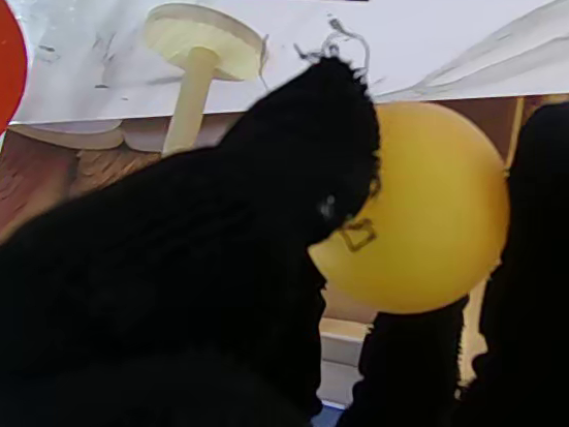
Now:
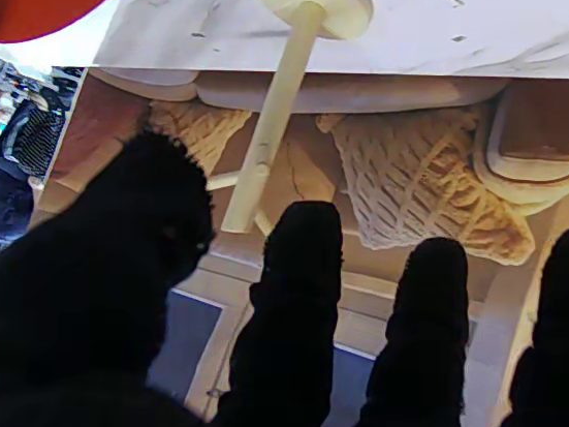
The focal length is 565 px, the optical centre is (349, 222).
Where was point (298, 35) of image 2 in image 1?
[191, 80]
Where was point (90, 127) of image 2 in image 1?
[15, 185]
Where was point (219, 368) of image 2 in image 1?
hidden
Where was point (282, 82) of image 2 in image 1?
[179, 125]
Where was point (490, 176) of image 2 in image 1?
hidden
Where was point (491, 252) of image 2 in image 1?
hidden
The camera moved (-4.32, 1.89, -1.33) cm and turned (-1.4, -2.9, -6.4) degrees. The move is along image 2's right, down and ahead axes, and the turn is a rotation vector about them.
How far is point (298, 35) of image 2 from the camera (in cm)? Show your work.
Same point in image 1: (191, 80)
Lens distortion: small
Without the rotation = (191, 80) rotated by (1.4, 2.9, 6.4) degrees = (238, 52)
Shift in x = 238 − 298 = -60 px
Pixels from centre = 238 − 349 = -111 px
Depth = (focal length × move right − pixels from centre × move ahead) / shift = (565 × (-4.32) − (-111) × (-1.33)) / (-60) = (-2440.8 − 147.63) / (-60) = -2588.43 / (-60) = 43.1 cm
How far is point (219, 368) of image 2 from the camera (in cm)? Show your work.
Same point in image 1: hidden, so can't triangulate
Depth by eye ≈ 65.1 cm
